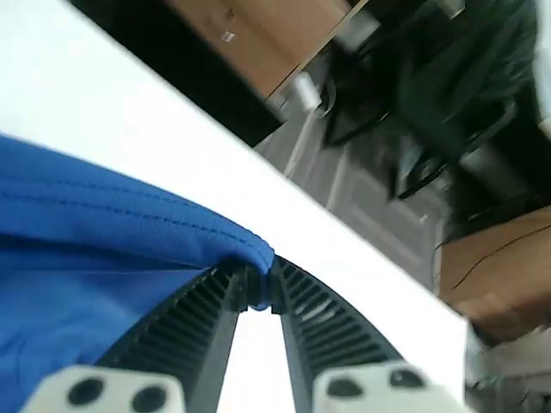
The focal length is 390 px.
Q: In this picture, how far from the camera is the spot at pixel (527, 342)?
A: Somewhere near 1704 millimeters.
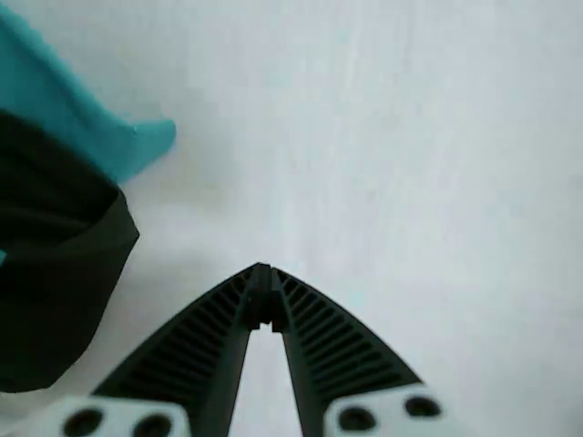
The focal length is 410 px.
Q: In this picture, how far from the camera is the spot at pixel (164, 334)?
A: Somewhere near 96 millimeters.
